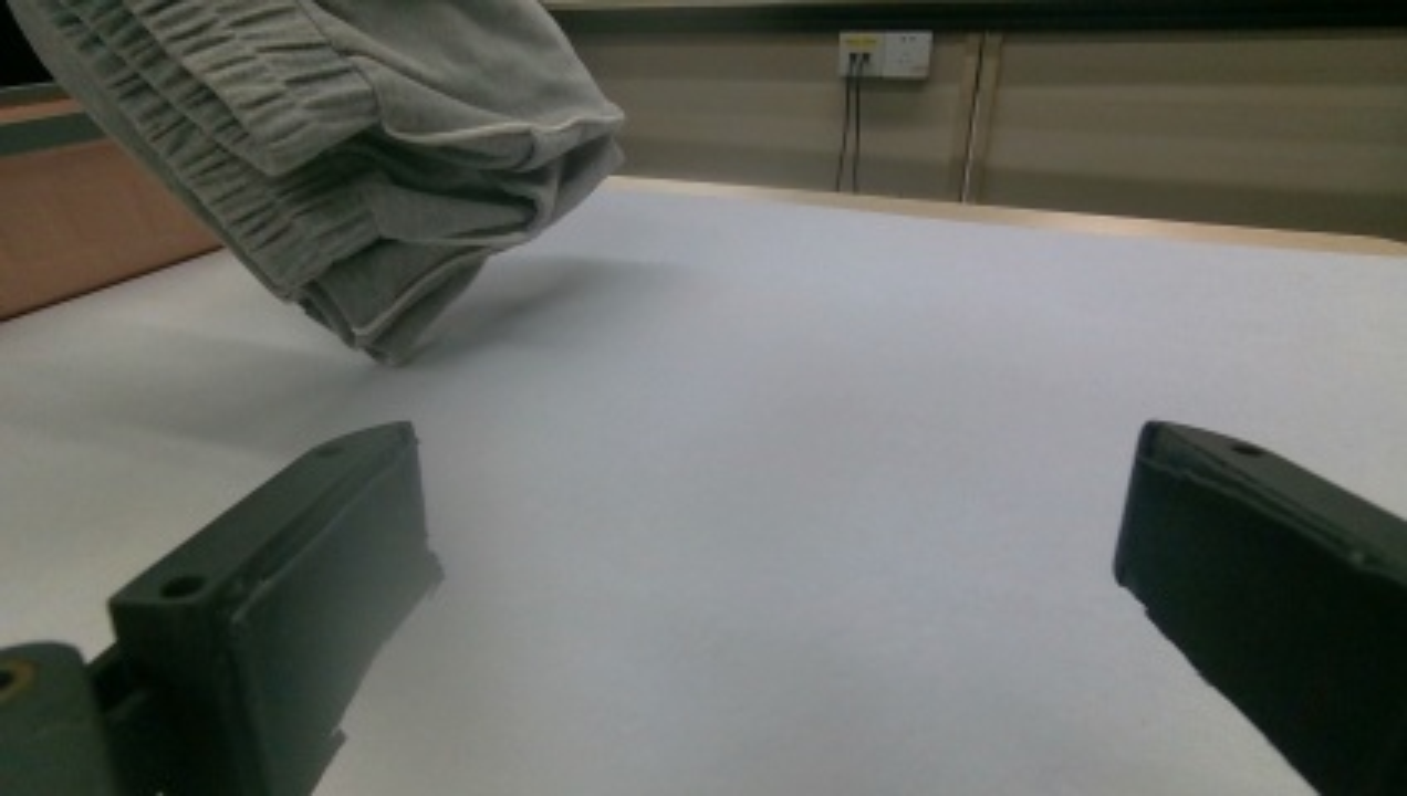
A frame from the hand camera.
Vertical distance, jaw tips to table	76 millimetres
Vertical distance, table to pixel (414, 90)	107 millimetres
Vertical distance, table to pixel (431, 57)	114 millimetres
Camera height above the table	141 millimetres
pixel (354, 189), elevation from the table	78 millimetres
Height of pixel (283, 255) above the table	62 millimetres
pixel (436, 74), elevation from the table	110 millimetres
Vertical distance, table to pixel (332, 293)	42 millimetres
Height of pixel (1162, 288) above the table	0 millimetres
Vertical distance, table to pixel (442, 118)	97 millimetres
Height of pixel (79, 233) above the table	34 millimetres
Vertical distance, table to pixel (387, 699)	0 millimetres
